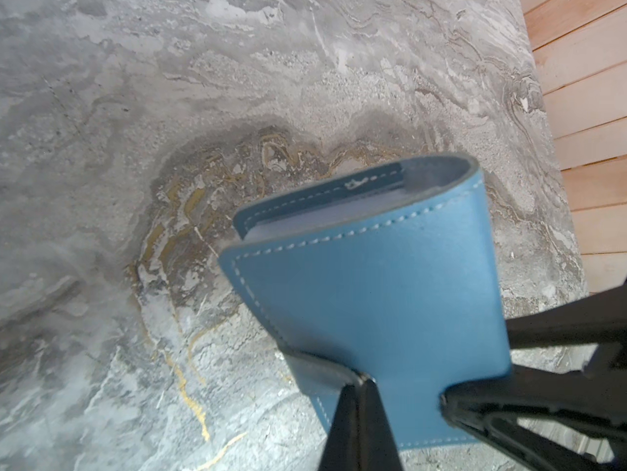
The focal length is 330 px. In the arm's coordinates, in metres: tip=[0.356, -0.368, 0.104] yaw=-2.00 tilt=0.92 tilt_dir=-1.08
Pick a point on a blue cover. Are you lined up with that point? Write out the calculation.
Blue cover: pixel (369, 289)
Spot straight below the gripper: (314, 387)
Offset right in the image ≈ -0.002 m
Offset up in the image ≈ 0.029 m
Image right, in the arm's axes = (cos(yaw), sin(yaw)) = (cos(-2.00), sin(-2.00)) = (-0.416, -0.909)
Image up, in the arm's axes = (-sin(yaw), cos(yaw)) = (0.909, -0.416)
Move = offset right × image right + offset up × image up = -0.002 × (-0.416, -0.909) + 0.029 × (0.909, -0.416) = (0.027, -0.010) m
New position = tip + move = (0.356, -0.368) + (0.027, -0.010) = (0.383, -0.378) m
Distance to move = √(0.027² + (-0.010)²) = 0.029 m
Lined up (within 0.02 m)? 0.029 ≥ 0.02, so no
